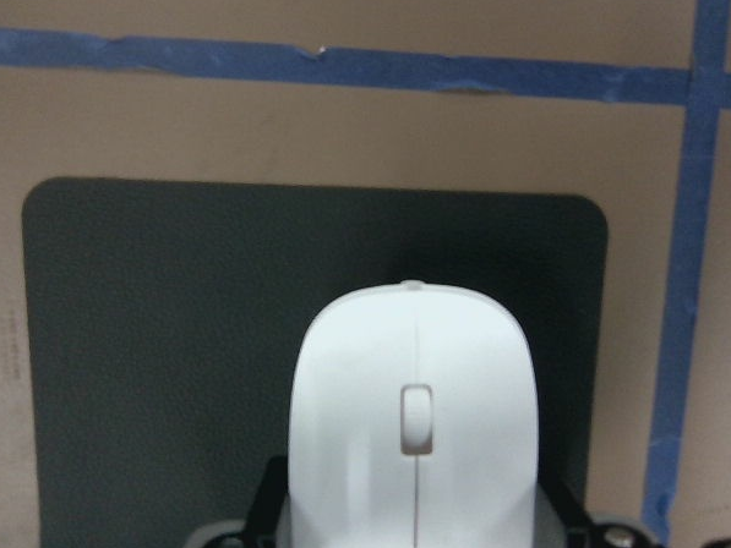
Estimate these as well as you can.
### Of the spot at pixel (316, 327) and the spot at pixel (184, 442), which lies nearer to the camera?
the spot at pixel (316, 327)

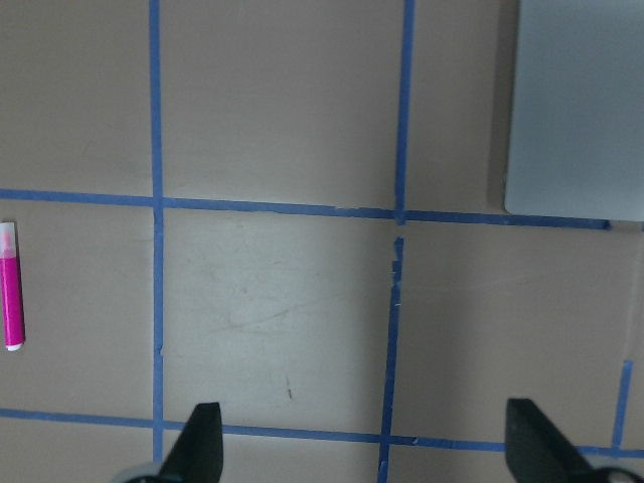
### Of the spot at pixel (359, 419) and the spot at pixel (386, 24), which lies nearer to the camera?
the spot at pixel (386, 24)

